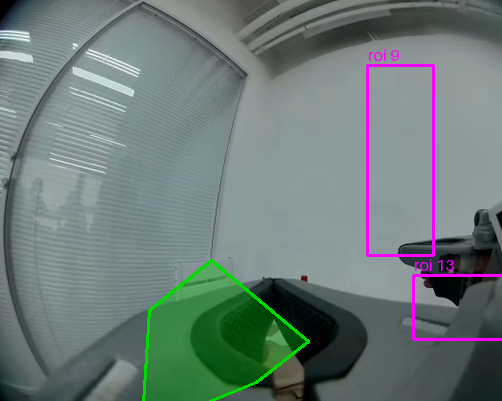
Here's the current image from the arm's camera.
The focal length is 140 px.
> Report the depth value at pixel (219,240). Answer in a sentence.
The depth of pixel (219,240) is 0.871 m.
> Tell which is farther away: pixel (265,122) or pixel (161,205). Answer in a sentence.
Given pixel (265,122) and pixel (161,205), the farther one from the lens is pixel (265,122).
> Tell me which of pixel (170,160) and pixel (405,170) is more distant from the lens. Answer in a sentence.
Measured from the camera, the farther of pixel (170,160) and pixel (405,170) is pixel (170,160).
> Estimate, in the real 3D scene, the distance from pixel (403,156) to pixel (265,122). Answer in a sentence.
Taking depth into account, pixel (403,156) and pixel (265,122) are 1.038 m apart.
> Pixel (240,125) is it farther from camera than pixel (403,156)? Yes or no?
Yes.
